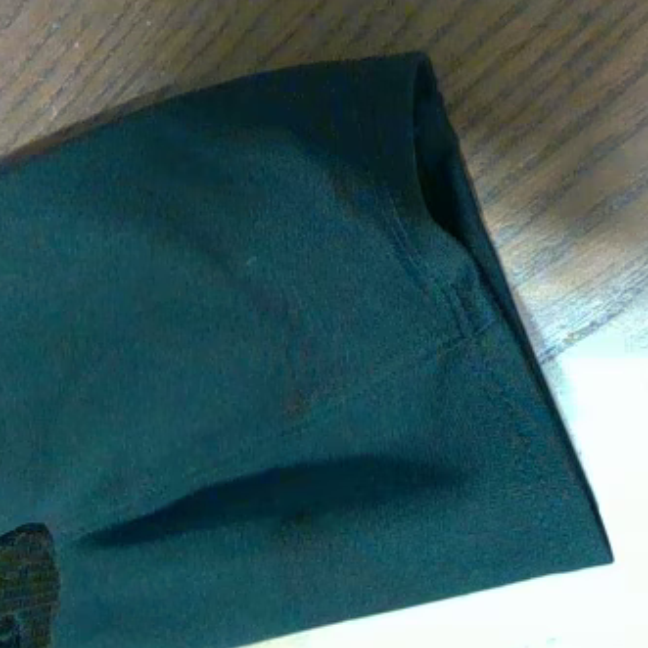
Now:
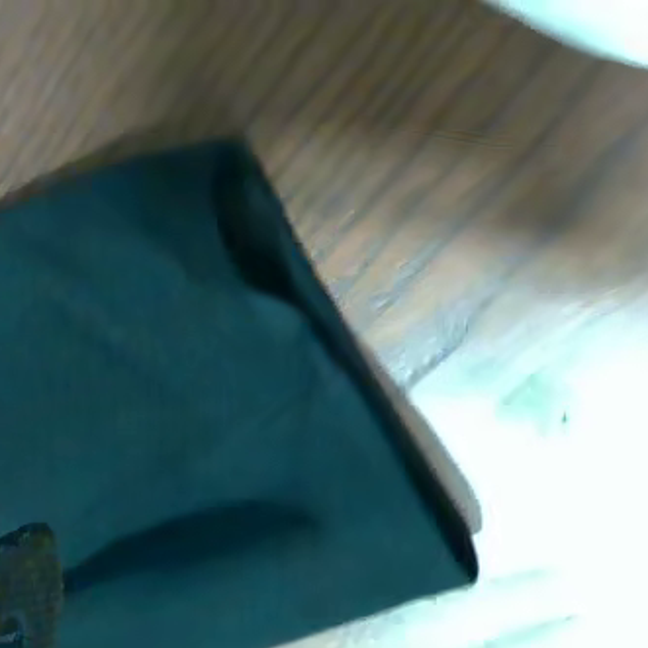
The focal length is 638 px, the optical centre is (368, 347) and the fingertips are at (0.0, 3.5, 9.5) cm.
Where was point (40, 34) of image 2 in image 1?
out of view
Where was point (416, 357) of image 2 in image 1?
[575, 318]
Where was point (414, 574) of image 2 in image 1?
[549, 547]
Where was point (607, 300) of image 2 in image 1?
out of view
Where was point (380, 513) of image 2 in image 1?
[516, 480]
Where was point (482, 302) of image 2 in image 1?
out of view
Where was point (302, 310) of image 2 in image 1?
[467, 250]
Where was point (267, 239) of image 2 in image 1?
[440, 170]
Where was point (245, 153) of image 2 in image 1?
[425, 74]
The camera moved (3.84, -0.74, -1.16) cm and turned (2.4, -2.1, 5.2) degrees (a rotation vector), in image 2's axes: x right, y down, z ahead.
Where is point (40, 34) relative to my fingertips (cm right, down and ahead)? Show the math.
In image 1: out of view, so can't triangulate
Depth ≈ 14.1 cm
Right of the camera = (x - centre x) * depth / focal length = (40 - 368) * 14.1 / 638 = -7.2 cm
Down from the camera = (y - centre y) * depth / focal length = (34 - 347) * 14.1 / 638 = -6.9 cm
From the fingertips = (right, down, depth) - fingertips = (-7.2, -6.9, 14.1) - (0.0, 3.5, 9.5) = (-7.2, -10.4, 4.6) cm
Is that point where the fingertips would close? no
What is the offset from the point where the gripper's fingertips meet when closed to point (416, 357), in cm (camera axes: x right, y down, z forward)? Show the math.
In image 1: (575, 318)
Lens distortion: small
Corrected for the turn = (575, 318) rotated by (-2.4, 2.1, -5.2) degrees = (598, 325)
Shift in x = 598 - 416 = 182 px
Pixels from centre = 598 - 368 = 230 px
Depth = (focal length * move right - pixels from centre * move ahead) / shift = (638 * 3.84 - 230 * (-1.16)) / 182 = (2449.92 - (-266.8)) / 182 = 2716.72 / 182 = 14.9 cm
Right of the camera = (x - centre x) * depth / focal length = (416 - 368) * 14.9 / 638 = 1.1 cm
Down from the camera = (y - centre y) * depth / focal length = (357 - 347) * 14.9 / 638 = 0.2 cm
From the fingertips = (right, down, depth) - fingertips = (1.1, 0.2, 14.9) - (0.0, 3.5, 9.5) = (1.1, -3.3, 5.4) cm
Is that point where the fingertips would close? no
